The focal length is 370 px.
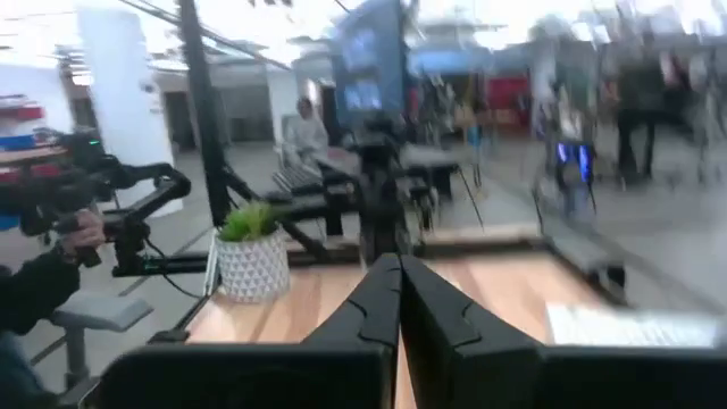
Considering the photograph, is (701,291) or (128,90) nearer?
(701,291)

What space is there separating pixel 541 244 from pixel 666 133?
4827 mm

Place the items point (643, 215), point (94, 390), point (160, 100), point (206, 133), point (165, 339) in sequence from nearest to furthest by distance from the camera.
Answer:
1. point (94, 390)
2. point (165, 339)
3. point (206, 133)
4. point (643, 215)
5. point (160, 100)

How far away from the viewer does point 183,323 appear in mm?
656

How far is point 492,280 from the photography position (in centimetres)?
73.6

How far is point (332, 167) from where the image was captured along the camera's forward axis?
1.34 metres

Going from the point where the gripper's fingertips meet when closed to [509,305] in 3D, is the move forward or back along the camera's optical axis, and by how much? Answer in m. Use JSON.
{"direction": "forward", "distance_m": 0.536}

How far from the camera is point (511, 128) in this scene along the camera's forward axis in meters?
5.12

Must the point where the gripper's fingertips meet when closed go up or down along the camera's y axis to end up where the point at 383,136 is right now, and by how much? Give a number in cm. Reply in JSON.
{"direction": "up", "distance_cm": 14.0}

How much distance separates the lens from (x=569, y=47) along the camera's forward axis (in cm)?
458.1

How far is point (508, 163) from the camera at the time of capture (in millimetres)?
5163

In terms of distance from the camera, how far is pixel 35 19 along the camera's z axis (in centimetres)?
334.7

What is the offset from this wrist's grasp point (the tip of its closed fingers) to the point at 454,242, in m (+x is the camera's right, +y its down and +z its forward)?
(0.206, 0.067, 0.773)

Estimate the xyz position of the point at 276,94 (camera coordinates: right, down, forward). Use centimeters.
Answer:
(-111.7, -143.2, 473.4)

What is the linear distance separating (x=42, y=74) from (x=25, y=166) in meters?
3.98

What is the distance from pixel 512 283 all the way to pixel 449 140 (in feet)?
15.44

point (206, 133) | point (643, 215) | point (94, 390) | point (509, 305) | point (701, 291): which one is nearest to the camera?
point (94, 390)

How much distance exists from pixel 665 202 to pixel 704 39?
204.0 cm

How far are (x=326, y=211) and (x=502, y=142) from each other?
4.59m

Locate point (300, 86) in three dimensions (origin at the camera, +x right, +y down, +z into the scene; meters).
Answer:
(-0.808, -1.527, 4.714)

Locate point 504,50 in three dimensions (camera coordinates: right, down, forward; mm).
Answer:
(1862, -2062, 4864)

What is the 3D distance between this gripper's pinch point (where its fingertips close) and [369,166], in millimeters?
560

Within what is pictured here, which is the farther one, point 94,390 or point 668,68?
point 668,68

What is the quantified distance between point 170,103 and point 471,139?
3.94 meters

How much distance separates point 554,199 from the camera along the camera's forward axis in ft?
11.36

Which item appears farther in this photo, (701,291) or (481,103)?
(481,103)

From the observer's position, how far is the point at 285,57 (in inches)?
180.47
